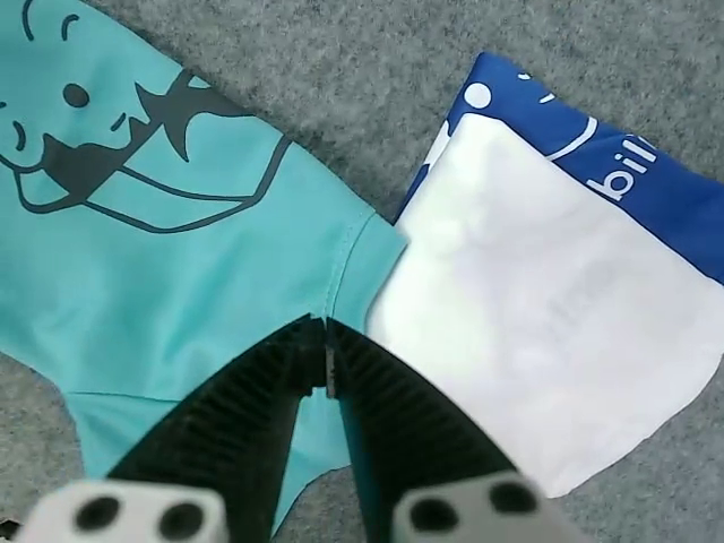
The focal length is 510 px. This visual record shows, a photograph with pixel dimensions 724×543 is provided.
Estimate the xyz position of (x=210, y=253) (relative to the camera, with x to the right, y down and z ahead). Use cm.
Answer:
(-6.2, -0.4, 21.9)

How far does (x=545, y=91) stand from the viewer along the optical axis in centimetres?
22.1

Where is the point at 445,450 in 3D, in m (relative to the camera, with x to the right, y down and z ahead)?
(0.015, 0.033, 0.090)

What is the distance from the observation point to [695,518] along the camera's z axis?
0.322m

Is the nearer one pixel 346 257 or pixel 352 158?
pixel 346 257

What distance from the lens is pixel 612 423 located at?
0.243 m

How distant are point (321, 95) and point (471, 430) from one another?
0.174 m

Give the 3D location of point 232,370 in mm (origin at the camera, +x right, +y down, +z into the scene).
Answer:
(-27, 23, 112)

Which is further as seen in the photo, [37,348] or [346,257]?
[37,348]

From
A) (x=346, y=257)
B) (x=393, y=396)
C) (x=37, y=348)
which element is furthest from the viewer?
(x=37, y=348)

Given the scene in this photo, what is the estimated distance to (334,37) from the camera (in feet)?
0.730

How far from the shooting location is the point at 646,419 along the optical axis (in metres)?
0.242

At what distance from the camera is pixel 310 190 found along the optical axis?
0.210 m

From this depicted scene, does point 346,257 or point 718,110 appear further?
point 718,110

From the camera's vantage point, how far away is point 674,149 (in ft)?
0.839

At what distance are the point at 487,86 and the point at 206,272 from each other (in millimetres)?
144

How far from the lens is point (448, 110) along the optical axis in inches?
9.33

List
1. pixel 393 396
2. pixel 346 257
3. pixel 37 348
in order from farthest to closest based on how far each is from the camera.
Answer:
1. pixel 37 348
2. pixel 346 257
3. pixel 393 396

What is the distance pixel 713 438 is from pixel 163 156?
1.126ft

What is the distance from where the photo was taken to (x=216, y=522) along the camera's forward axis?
73mm

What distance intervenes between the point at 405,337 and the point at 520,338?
5.5 centimetres

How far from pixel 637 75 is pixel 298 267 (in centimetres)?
18.4

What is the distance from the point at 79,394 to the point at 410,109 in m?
0.199
